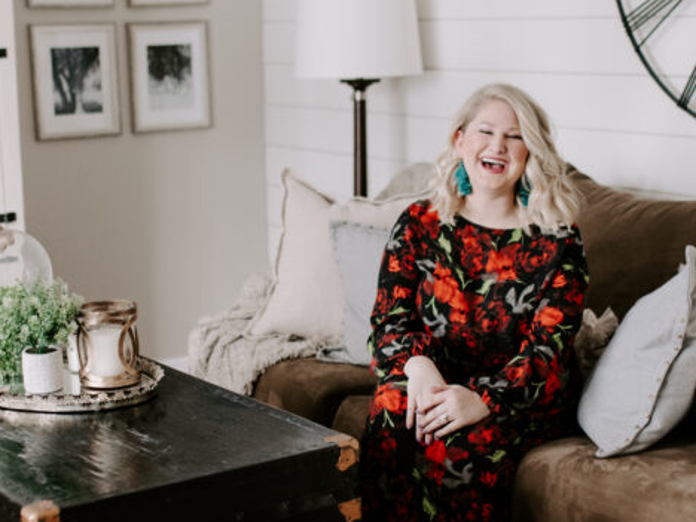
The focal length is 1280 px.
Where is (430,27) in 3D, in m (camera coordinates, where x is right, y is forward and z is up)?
(0.26, 4.04, 0.73)

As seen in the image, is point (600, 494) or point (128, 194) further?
point (128, 194)

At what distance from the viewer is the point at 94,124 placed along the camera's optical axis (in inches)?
175

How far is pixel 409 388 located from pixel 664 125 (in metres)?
1.23

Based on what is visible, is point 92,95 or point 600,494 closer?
point 600,494

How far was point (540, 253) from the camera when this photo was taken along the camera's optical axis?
2.65m

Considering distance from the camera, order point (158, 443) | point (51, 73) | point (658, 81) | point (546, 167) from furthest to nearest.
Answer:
point (51, 73) > point (658, 81) > point (546, 167) > point (158, 443)

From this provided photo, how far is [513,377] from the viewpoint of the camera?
255 centimetres

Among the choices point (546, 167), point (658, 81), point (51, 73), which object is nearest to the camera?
point (546, 167)

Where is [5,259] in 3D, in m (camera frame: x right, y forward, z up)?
(-0.69, 2.58, 0.00)

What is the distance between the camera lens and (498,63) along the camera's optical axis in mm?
3794

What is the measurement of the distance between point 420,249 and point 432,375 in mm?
322

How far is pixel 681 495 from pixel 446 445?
47 centimetres

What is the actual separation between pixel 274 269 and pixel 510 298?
1.04 meters

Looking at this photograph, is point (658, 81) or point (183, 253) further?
point (183, 253)

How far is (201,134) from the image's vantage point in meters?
4.74

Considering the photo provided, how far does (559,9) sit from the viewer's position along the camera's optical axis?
3.59 m

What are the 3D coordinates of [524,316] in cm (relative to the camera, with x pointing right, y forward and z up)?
(36, 265, -11)

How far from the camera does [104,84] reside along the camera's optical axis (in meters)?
4.45

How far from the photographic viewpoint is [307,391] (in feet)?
9.91

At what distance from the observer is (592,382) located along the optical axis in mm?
2611

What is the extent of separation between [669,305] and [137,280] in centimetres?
255

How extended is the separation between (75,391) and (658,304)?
3.80ft
